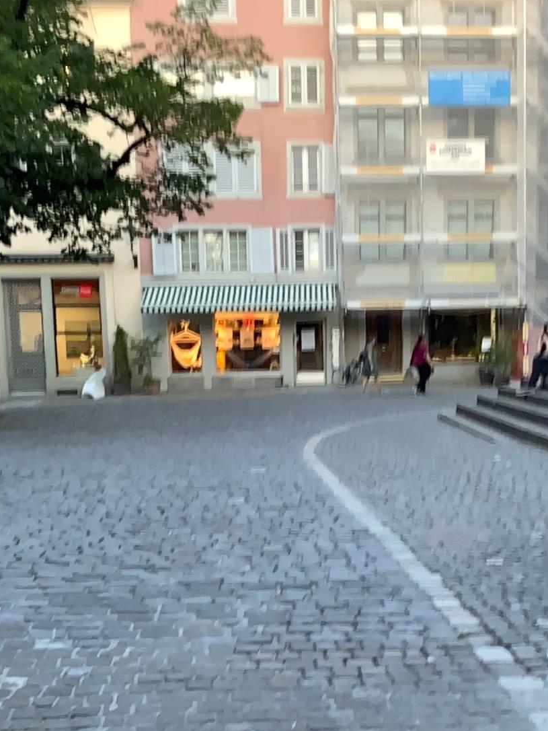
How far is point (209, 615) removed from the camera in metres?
4.68

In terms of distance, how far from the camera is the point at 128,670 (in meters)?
3.95

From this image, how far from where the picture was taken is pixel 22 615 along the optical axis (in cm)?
465

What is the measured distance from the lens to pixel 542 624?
441cm

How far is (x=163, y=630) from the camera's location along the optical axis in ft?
14.6

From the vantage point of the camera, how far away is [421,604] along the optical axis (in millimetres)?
4757
